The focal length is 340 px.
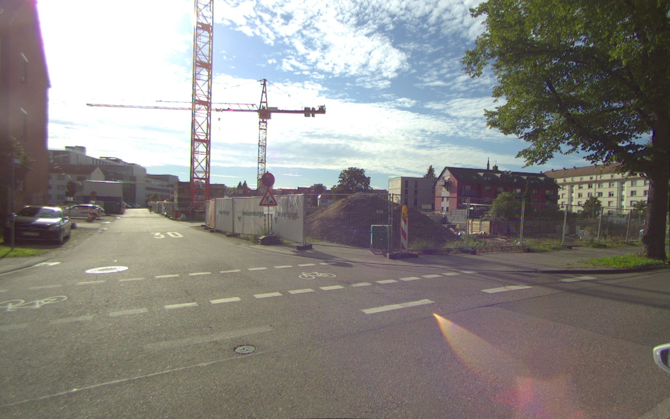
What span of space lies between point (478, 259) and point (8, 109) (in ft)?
70.7

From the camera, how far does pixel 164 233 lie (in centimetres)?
1808

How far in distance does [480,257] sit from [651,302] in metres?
5.09

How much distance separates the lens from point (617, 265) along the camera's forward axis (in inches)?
430

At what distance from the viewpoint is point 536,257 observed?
11952 mm

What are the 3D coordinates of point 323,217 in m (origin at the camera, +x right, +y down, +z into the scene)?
(-0.76, 0.30, 18.94)

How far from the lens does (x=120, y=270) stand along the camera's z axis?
8.12m

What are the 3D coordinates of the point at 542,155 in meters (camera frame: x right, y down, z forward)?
(10.27, -2.74, 17.23)

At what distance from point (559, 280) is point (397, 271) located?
3867 millimetres

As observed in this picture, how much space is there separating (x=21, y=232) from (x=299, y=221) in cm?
1056

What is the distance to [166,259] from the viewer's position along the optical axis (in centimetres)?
969

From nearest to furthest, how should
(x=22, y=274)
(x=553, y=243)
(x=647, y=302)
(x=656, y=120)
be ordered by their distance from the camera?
(x=647, y=302) < (x=22, y=274) < (x=656, y=120) < (x=553, y=243)

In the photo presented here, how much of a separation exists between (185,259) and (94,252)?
11.9 feet

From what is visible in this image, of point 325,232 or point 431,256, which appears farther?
point 325,232

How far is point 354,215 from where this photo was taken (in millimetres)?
18478

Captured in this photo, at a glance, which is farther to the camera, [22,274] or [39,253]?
[39,253]

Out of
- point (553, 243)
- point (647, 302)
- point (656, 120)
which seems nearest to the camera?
point (647, 302)

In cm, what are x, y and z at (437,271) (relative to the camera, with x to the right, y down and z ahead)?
(257, 148, 886)

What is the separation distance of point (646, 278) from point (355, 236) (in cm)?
1090

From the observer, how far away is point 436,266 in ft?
31.4

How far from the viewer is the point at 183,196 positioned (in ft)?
134

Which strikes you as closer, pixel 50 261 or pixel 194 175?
pixel 50 261

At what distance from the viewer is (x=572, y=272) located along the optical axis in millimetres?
9311
